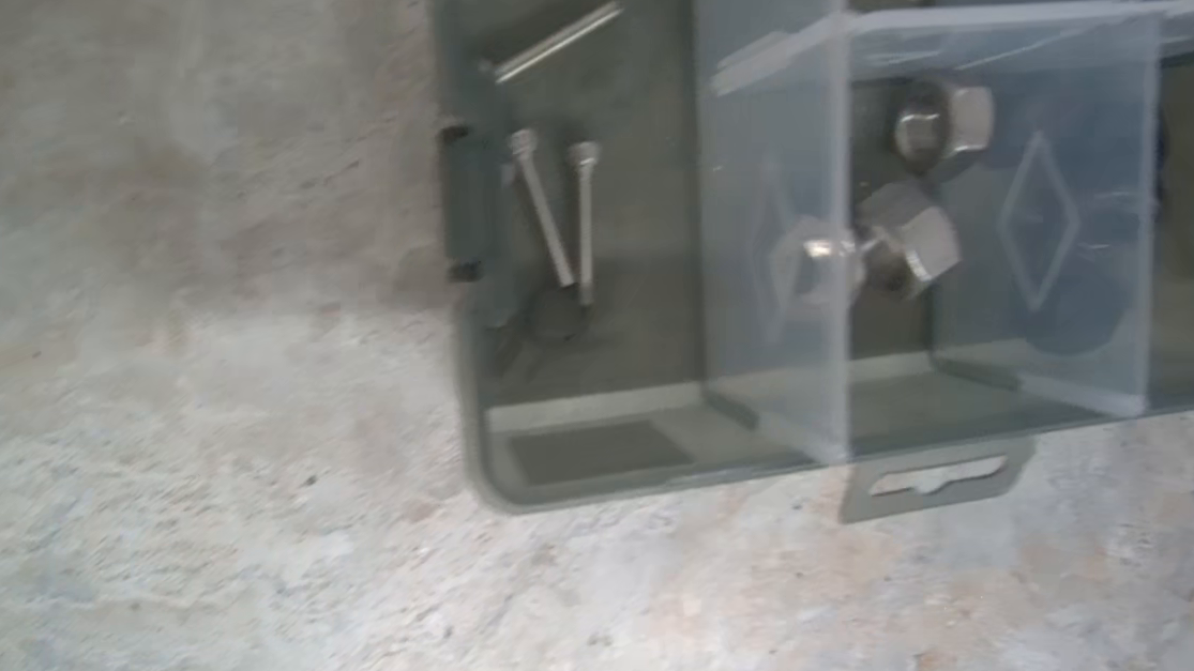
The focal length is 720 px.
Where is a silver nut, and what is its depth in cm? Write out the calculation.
Location: (906, 234)
Endpoints: (866, 199), (933, 282)
Size in pixels = √((933 - 866)² + (282 - 199)²) = 107 px
True size ≈ 2.4 cm
Distance from the camera = focal length · true size / size in pixels = 720 · 2.4 / 107 = 16.1 cm
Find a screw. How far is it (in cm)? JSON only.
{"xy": [520, 136], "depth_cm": 16.8}
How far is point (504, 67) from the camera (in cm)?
16.7
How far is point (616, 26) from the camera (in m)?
0.17
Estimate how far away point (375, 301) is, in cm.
17.1
